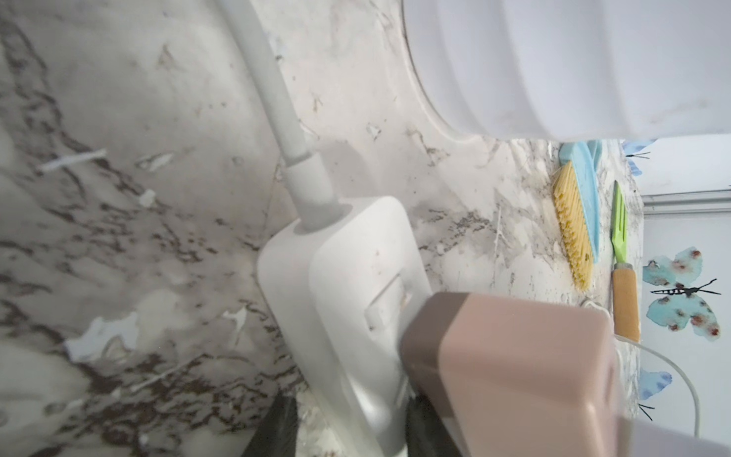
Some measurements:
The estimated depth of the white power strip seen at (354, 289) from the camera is 7.6 centimetres.
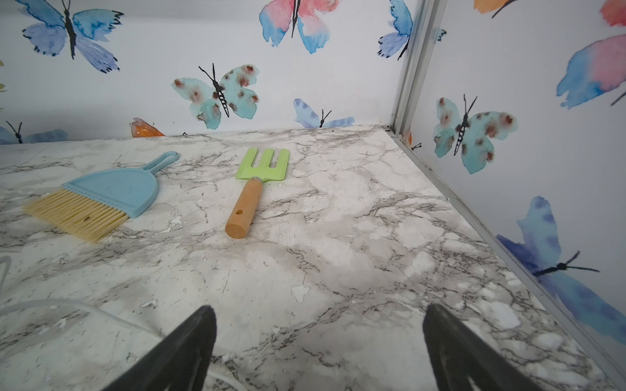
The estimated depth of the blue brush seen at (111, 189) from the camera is 27.7 centimetres.
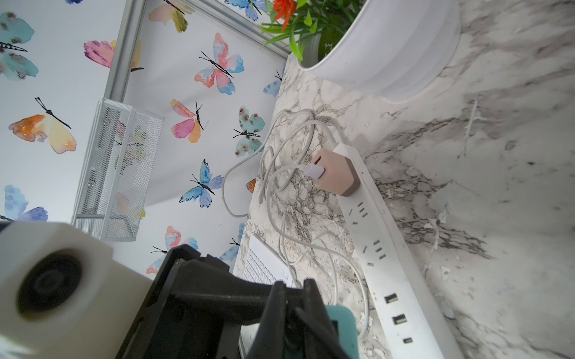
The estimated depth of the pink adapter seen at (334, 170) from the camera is 20.8 centimetres.
